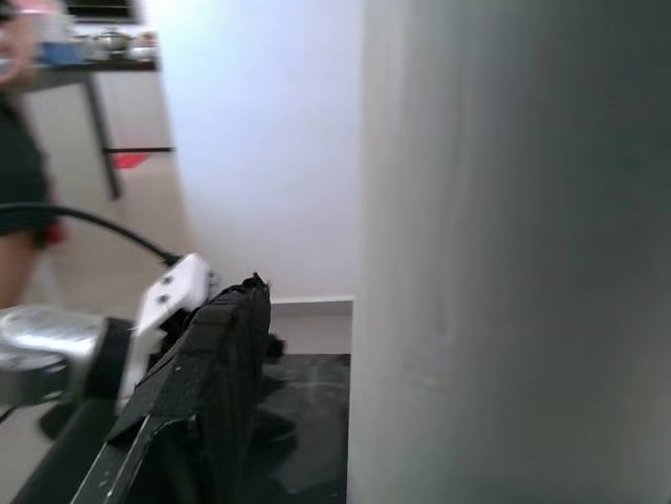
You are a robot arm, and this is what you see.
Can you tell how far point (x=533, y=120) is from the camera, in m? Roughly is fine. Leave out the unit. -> 0.07
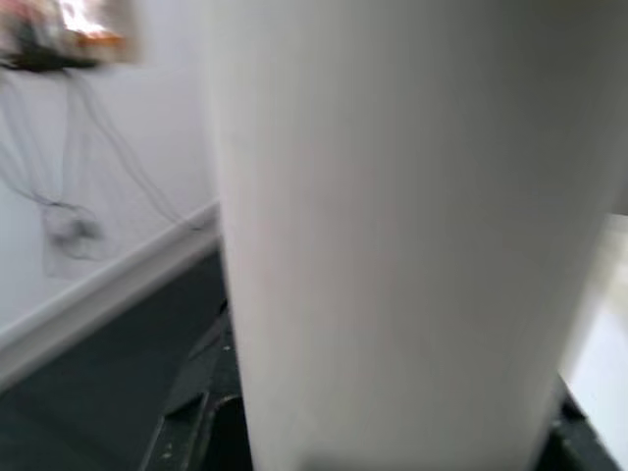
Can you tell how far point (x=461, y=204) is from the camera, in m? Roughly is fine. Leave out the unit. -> 0.05
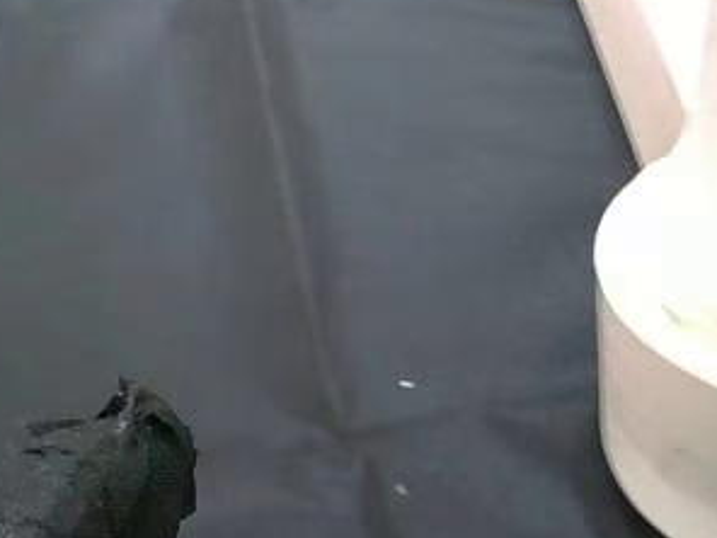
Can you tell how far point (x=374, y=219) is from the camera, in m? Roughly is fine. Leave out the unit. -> 0.21
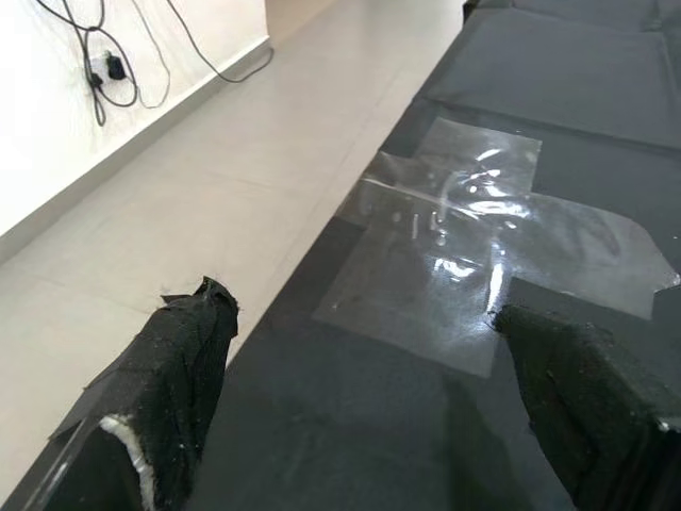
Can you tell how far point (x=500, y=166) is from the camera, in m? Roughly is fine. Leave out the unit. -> 0.25
